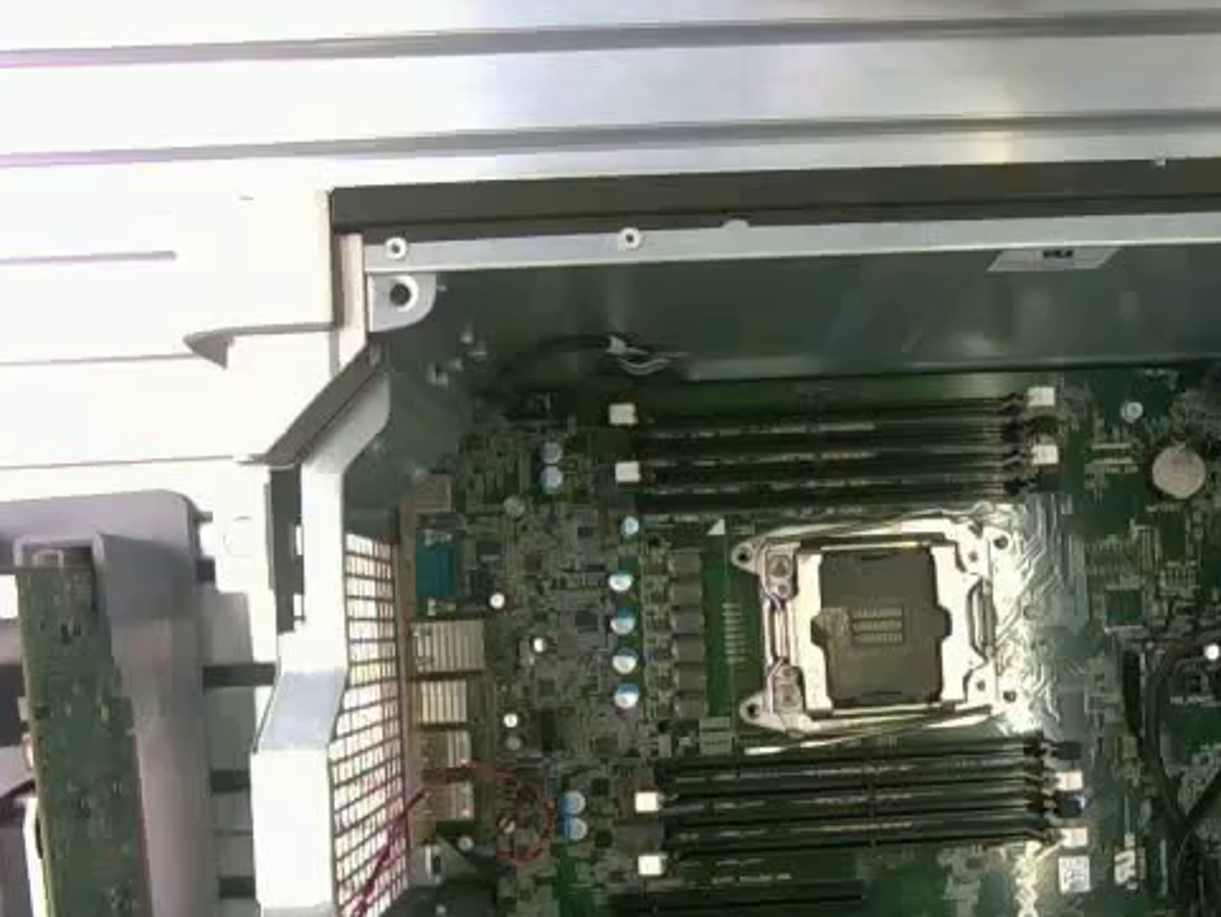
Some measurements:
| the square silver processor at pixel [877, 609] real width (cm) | 8.3 |
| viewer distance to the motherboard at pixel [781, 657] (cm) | 35.6 |
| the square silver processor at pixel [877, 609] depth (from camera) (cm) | 35.9 |
